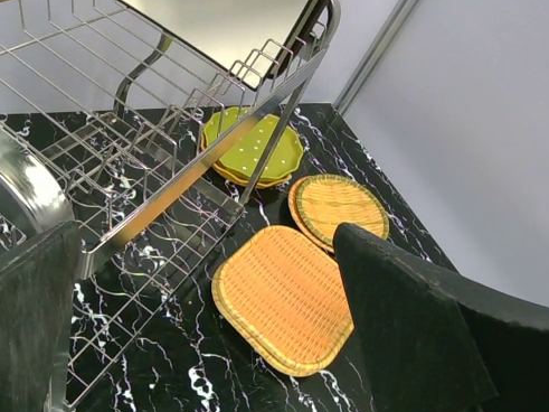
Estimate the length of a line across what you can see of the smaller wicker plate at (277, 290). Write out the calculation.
True span ≈ 19.8 cm
Edge pixels: (239, 250), (338, 349)
Span in the image = √((338 - 239)² + (349 - 250)²) = 140 px
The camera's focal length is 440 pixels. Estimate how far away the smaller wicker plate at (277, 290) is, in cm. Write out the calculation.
Distance from the camera = focal length × true span / span in the image = 440 × 19.8 / 140 = 62.2 cm
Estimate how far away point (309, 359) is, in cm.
58.5
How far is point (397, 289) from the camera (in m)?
0.102
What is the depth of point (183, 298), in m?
0.630
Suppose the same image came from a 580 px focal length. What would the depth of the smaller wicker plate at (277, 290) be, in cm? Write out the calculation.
Distance from the camera = focal length × true span / span in the image = 580 × 19.8 / 140 = 82.0 cm
